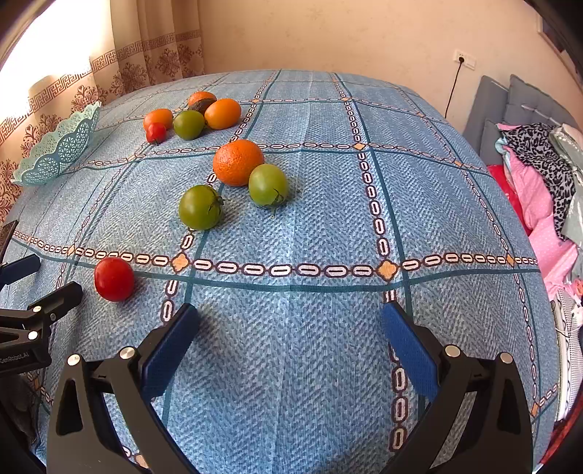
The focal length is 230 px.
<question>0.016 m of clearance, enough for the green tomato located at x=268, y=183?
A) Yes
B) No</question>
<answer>B</answer>
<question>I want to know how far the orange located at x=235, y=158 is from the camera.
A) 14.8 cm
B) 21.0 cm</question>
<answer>A</answer>
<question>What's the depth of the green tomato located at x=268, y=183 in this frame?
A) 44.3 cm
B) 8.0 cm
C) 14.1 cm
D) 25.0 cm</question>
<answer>C</answer>
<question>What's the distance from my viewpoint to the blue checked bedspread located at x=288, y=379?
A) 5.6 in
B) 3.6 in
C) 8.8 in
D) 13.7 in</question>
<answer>B</answer>
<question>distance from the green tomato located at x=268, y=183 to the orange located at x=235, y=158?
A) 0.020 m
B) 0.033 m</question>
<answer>B</answer>
